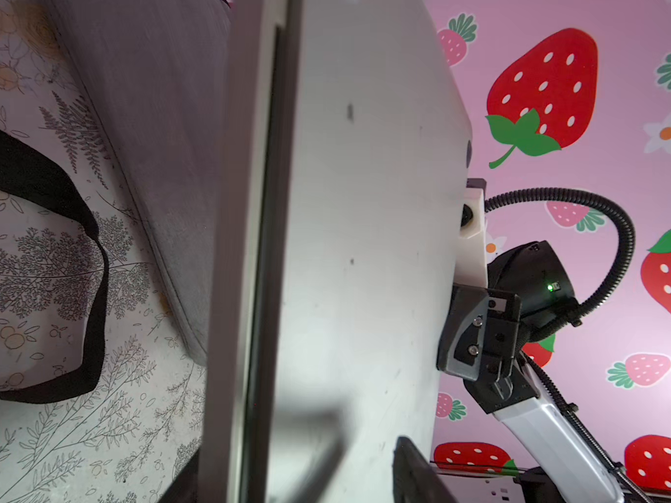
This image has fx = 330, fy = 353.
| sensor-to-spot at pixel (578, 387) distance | 27.1 in |
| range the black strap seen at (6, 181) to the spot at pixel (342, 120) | 10.5 in |
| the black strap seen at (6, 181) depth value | 8.3 in |
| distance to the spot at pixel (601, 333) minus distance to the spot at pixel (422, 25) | 21.4 in |
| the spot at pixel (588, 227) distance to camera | 25.3 in |
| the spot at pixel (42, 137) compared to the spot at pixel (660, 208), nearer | the spot at pixel (42, 137) |
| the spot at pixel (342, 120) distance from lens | 2.9 in |
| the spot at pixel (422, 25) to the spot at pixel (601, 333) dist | 29.6 in |
